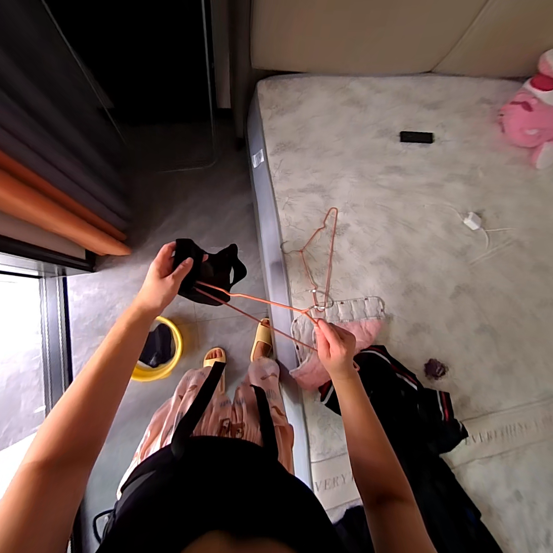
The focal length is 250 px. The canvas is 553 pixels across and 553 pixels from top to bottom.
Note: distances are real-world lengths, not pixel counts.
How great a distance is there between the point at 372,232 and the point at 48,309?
1433 millimetres

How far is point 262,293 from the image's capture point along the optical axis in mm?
1324

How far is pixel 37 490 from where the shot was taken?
10.09 inches

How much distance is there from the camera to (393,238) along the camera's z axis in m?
0.979

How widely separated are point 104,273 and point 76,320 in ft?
0.791

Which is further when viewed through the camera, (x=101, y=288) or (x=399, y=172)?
(x=101, y=288)

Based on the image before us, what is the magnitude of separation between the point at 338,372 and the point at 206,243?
3.520 ft

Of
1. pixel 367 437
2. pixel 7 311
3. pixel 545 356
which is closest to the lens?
pixel 367 437

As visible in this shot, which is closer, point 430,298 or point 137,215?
point 430,298

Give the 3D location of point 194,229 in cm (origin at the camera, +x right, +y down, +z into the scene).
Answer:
(-42.9, -24.5, 132.3)

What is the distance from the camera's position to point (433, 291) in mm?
967

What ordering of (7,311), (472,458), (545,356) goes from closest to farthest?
(472,458) < (545,356) < (7,311)

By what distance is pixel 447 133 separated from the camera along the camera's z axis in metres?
0.994

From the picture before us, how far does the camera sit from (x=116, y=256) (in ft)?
4.029

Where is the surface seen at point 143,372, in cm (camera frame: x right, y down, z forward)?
(-59.2, 42.8, 113.2)

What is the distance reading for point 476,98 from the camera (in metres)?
1.011

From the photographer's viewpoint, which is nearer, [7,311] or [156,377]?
[156,377]

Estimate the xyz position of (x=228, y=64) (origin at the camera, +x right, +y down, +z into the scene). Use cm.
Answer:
(-20.8, -91.4, 109.7)

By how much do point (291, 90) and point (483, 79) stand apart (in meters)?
0.768

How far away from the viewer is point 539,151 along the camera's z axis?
3.290 feet

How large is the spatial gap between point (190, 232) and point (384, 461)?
4.016 ft

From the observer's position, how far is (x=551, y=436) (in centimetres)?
95.9

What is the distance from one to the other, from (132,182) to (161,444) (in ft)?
3.571
